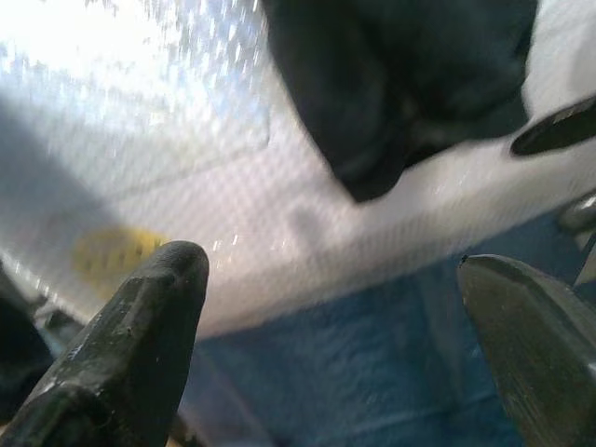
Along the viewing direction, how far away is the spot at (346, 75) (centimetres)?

Estimated at 21.0 centimetres.

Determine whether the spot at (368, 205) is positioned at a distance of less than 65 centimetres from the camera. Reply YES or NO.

YES

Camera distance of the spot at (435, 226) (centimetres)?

Somewhere near 32.8 centimetres.

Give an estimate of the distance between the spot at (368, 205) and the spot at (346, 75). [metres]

Looks like 0.106 metres.

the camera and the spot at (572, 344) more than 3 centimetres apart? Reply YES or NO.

YES

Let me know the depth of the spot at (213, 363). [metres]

It's about 0.347 metres away.

